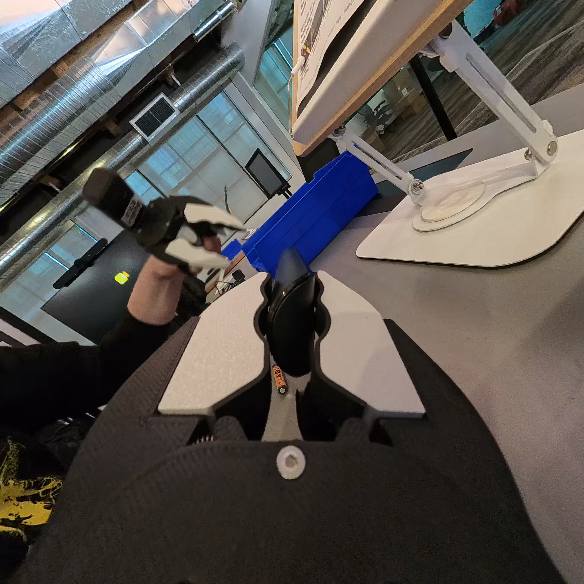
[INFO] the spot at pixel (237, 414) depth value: 6.8 cm.
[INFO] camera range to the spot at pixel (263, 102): 448.9 cm.
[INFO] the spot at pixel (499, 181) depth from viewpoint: 23.8 cm.
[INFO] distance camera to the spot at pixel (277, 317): 9.6 cm.
